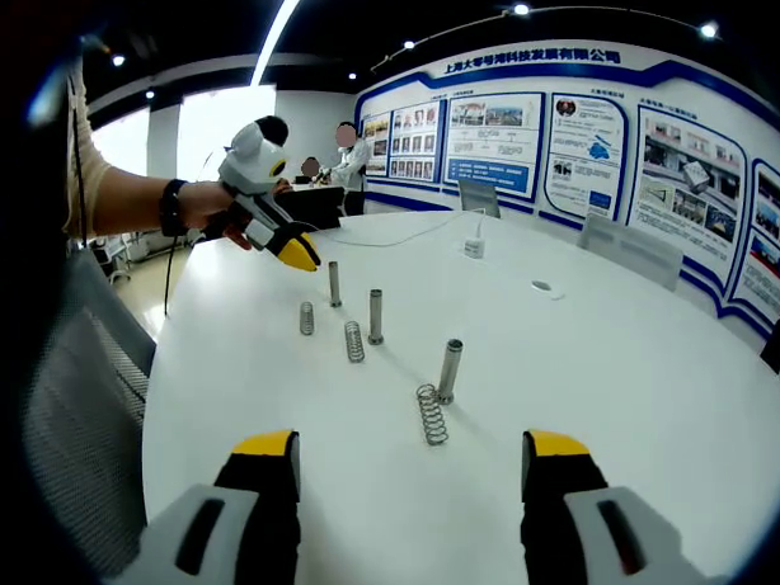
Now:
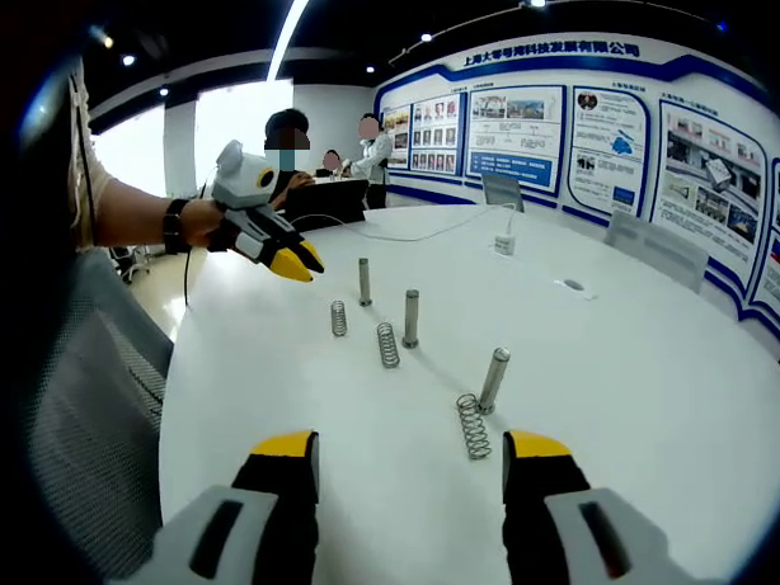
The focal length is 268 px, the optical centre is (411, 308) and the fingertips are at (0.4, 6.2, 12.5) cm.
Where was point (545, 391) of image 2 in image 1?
[505, 383]
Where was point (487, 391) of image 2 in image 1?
[444, 381]
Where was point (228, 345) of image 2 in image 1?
[205, 344]
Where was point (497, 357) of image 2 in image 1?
[451, 347]
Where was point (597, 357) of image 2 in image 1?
[561, 352]
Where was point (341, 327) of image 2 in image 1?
[308, 326]
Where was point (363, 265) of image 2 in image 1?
[333, 268]
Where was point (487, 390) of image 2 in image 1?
[444, 380]
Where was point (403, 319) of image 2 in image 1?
[368, 317]
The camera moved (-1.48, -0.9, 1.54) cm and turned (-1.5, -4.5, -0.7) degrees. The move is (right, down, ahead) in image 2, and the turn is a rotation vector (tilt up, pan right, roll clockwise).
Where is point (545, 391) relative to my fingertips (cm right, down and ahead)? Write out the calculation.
Match in image 1: (505, 383)
Lens distortion: too large to triangulate
Estimated depth ≈ 21.0 cm
Right of the camera ≈ 12.0 cm
Down from the camera ≈ 7.4 cm
From the fingertips = (right, down, depth) − fingertips = (12.0, 7.4, 21.0) − (0.4, 6.2, 12.5) = (11.6, 1.2, 8.5) cm
Is that point where the fingertips would close? no
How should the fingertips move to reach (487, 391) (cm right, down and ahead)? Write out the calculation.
Match in image 1: (444, 381)
Lens distortion: too large to triangulate
Estimated depth ≈ 18.2 cm
Right of the camera ≈ 5.5 cm
Down from the camera ≈ 6.0 cm
From the fingertips = (right, down, depth) − fingertips = (5.5, 6.0, 18.2) − (0.4, 6.2, 12.5) = (5.1, -0.2, 5.7) cm
Is that point where the fingertips would close? no
